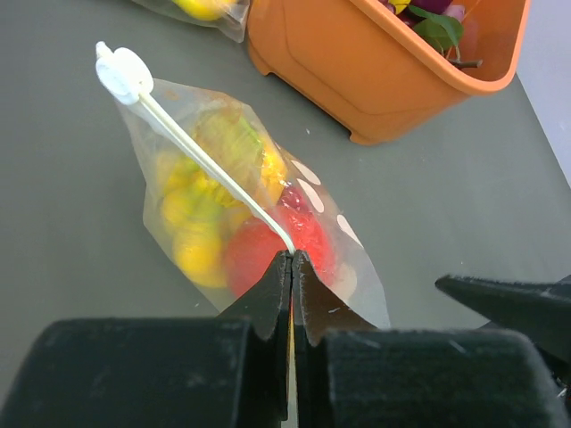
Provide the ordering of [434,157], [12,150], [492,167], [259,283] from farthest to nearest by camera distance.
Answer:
[492,167] → [434,157] → [12,150] → [259,283]

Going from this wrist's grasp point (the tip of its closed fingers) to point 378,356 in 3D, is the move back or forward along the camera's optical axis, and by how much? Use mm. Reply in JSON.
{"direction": "back", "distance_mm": 116}

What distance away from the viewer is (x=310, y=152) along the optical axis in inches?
16.48

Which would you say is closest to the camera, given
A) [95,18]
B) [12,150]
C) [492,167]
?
[12,150]

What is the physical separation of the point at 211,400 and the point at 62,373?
1.4 centimetres

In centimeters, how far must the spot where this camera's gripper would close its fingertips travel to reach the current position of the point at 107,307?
21.6

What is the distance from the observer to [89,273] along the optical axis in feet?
0.956

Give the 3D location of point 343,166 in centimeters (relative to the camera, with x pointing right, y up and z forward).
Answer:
(6.6, 6.0, 43.3)

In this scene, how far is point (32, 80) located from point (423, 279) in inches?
18.36

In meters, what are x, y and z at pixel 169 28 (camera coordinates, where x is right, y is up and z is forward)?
(-0.134, 0.207, 0.386)

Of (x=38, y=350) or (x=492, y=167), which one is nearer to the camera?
(x=38, y=350)

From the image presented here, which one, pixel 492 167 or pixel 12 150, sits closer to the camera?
pixel 12 150

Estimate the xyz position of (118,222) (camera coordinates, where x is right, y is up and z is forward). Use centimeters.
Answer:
(-15.4, -0.7, 31.1)

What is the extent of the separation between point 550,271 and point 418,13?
452mm

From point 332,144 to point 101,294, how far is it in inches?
11.82

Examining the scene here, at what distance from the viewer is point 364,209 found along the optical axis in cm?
42.8

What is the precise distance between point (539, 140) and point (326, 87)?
0.496 metres

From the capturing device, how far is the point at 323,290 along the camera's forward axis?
0.104 metres

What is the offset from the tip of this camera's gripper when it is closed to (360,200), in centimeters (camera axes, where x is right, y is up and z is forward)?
(8.6, 3.7, 28.0)

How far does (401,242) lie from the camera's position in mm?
437

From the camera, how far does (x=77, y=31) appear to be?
343 millimetres

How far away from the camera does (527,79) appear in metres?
0.683

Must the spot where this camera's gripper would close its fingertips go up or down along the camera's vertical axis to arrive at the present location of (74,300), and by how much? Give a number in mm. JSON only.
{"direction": "down", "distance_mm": 51}

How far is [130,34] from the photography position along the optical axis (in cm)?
36.5

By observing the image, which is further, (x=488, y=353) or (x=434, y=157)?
(x=434, y=157)

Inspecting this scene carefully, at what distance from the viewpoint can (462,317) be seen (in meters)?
0.445

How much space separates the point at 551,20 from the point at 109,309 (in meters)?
0.849
